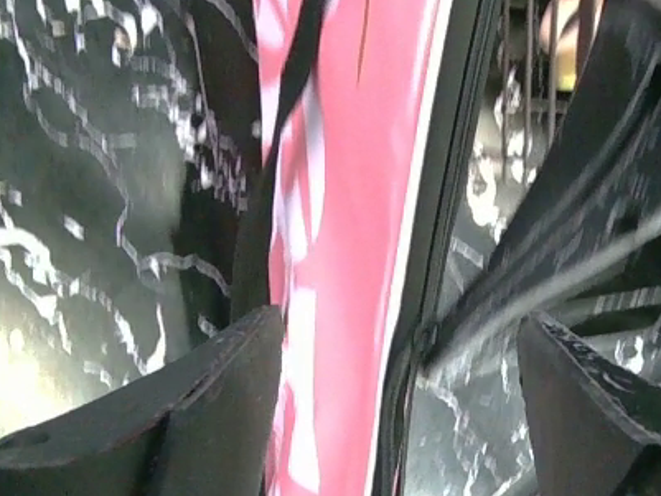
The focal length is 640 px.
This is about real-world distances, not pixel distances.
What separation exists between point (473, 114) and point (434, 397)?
266mm

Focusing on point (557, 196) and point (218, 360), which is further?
point (557, 196)

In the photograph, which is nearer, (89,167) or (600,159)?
(600,159)

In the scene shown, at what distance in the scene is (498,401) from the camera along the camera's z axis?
421 mm

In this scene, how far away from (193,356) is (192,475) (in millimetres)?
25

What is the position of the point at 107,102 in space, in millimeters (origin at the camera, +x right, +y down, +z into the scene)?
(-107, -70, 324)

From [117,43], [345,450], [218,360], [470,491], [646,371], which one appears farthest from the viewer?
[646,371]

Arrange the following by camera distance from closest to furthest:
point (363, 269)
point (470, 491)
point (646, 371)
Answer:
point (363, 269) < point (470, 491) < point (646, 371)

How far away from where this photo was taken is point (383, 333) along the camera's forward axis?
199mm

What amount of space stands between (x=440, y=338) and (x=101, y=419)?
0.422 feet

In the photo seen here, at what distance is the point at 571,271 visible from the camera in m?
0.172

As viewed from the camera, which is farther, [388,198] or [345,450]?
[345,450]

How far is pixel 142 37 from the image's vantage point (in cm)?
32.5

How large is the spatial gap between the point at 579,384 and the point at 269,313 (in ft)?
0.226

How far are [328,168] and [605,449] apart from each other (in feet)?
0.522

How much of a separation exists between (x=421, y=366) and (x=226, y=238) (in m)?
0.177

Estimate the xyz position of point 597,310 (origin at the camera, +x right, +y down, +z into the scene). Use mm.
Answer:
(83, 20, 192)

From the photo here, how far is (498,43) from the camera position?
0.390 m

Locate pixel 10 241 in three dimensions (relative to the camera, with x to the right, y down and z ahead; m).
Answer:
(-0.148, -0.003, 0.317)

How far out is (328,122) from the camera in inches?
8.73

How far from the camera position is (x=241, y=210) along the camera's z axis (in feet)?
1.149

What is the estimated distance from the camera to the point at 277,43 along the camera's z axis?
29.3cm

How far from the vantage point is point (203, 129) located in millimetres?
339
